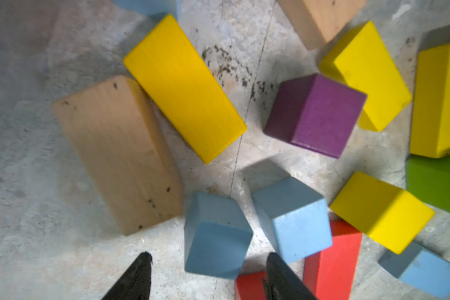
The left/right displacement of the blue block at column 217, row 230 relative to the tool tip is 4 mm to the right.
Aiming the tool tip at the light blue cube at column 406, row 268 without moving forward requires 152 mm to the right and 42 mm down.
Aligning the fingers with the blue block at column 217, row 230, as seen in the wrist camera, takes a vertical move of 19 mm up.
